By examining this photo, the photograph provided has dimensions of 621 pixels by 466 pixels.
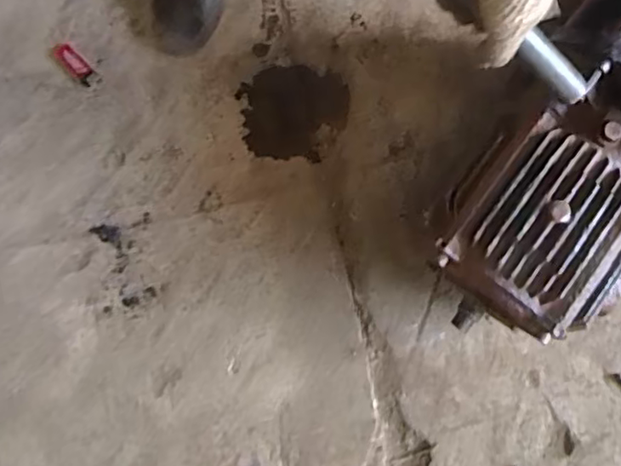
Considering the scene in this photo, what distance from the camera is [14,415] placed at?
87.5cm

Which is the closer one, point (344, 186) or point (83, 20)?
point (344, 186)

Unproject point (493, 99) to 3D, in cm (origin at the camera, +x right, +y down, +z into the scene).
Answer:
(26.3, -19.1, 82.2)

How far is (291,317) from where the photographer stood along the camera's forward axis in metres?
0.837

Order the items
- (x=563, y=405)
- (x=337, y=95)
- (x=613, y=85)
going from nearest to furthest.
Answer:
(x=613, y=85)
(x=563, y=405)
(x=337, y=95)

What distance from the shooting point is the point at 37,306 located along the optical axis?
2.913 feet

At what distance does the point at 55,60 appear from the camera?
925 millimetres

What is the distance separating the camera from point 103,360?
0.867 m

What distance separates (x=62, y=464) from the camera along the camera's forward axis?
2.795 ft

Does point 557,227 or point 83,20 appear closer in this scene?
point 557,227

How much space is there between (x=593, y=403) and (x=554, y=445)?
0.073 metres

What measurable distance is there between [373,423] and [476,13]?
1.749 feet

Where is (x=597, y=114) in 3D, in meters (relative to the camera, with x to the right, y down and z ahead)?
(0.302, -0.123, 0.588)

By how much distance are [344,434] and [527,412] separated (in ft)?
0.764

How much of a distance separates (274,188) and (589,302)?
44.4 centimetres

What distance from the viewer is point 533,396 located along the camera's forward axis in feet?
2.516

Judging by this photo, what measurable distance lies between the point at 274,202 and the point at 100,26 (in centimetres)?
37.6

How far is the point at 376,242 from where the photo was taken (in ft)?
2.700

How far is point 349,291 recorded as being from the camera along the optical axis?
82.5 centimetres

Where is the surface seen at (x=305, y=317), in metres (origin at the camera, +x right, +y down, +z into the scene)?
(-0.001, 0.108, 0.832)

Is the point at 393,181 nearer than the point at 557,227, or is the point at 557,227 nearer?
the point at 557,227

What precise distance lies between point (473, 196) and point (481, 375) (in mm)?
283

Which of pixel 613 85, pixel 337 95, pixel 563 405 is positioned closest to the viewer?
pixel 613 85
